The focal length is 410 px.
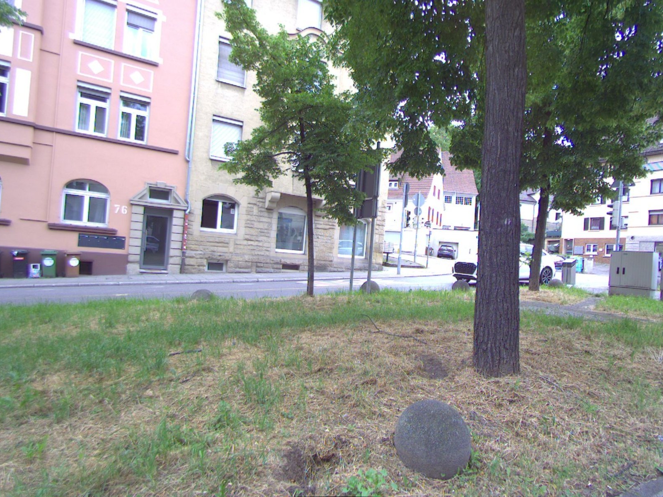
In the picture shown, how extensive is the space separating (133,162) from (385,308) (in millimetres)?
13435

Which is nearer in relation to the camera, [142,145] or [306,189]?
[306,189]

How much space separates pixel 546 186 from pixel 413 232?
116 ft

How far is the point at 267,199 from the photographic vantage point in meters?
18.2

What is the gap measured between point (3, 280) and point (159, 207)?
574 cm

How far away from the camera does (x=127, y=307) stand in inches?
256

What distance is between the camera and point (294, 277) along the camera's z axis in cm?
1657

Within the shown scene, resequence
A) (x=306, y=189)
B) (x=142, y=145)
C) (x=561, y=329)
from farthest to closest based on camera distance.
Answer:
(x=142, y=145) → (x=306, y=189) → (x=561, y=329)

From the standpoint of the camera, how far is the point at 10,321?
209 inches

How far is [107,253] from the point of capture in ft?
50.9

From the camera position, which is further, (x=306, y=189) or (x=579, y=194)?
(x=579, y=194)

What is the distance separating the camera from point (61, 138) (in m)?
14.8

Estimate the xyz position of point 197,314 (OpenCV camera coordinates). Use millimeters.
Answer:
(-1952, 924, 5980)

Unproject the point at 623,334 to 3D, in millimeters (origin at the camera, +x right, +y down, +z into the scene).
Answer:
(4155, 1180, 5721)

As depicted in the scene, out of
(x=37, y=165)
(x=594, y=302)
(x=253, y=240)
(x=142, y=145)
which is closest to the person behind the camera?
(x=594, y=302)

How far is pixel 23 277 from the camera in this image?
1335cm

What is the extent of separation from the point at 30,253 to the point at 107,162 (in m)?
4.00

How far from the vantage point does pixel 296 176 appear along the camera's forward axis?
8586mm

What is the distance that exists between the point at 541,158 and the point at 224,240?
40.9 ft

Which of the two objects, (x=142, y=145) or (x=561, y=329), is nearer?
(x=561, y=329)

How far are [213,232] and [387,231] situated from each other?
32870 millimetres

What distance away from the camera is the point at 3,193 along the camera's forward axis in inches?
556

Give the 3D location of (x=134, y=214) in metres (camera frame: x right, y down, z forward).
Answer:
(-7.62, -1.27, 15.96)
